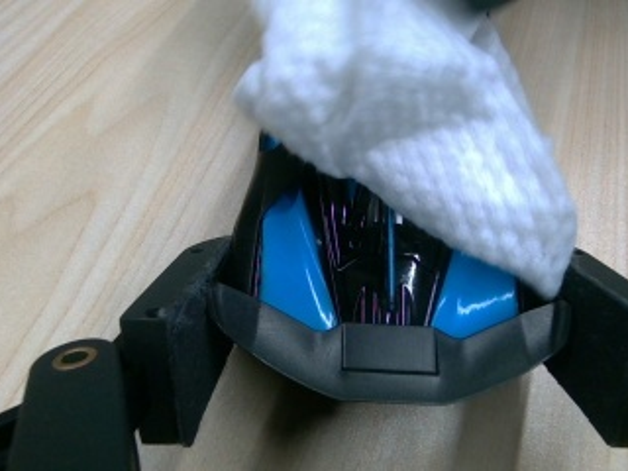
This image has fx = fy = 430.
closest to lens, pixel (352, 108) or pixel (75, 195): Pixel (352, 108).
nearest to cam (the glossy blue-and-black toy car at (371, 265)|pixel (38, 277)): The glossy blue-and-black toy car at (371, 265).
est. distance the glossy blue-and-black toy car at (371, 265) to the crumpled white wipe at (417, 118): 27 mm.
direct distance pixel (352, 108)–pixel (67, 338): 93 mm.
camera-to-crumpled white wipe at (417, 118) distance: 75 mm.
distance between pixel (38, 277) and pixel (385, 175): 102 mm.
